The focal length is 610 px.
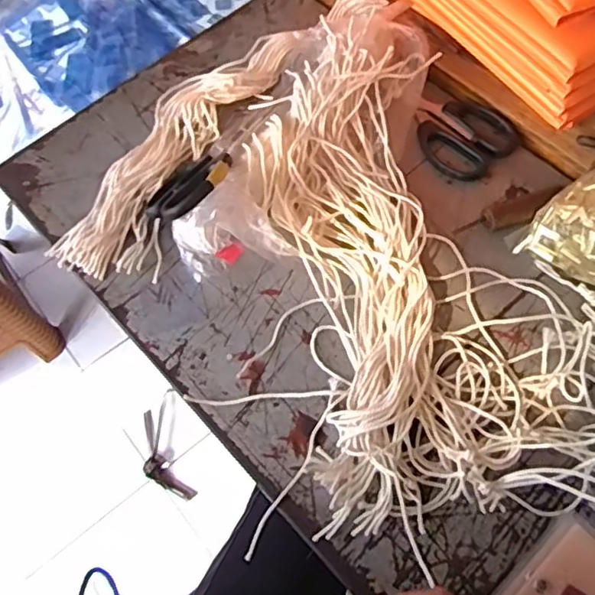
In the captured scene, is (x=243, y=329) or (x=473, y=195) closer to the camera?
(x=243, y=329)

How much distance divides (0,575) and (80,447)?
0.900 feet

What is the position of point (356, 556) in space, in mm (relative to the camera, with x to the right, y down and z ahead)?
(37, 165, 387)

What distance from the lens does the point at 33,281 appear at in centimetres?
145.4

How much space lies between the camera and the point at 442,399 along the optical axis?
1.349ft

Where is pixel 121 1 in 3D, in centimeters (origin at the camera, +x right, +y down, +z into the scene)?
(-54.9, -92.5, 190.4)

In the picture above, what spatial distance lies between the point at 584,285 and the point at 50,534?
1.14 meters

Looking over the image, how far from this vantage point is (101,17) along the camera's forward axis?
1.84 metres

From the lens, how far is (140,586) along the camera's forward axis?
3.816 feet

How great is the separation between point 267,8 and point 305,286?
314 millimetres

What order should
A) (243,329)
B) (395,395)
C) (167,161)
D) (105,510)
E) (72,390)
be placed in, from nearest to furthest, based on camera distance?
(395,395)
(243,329)
(167,161)
(105,510)
(72,390)

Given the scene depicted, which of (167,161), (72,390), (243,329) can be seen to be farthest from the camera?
(72,390)

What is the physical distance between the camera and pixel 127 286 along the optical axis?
47.5 centimetres

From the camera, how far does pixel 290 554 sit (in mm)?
598

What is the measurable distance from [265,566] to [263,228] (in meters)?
0.35

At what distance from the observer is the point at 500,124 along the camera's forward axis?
518 mm

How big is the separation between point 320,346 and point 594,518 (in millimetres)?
210

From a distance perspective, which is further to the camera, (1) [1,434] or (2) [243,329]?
(1) [1,434]

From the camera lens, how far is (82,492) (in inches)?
49.13

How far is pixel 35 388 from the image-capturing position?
1.35 m

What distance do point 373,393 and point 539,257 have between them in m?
0.17

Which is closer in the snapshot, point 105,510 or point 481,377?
point 481,377

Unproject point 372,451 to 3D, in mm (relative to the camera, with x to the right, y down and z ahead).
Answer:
(49, 100, 394)
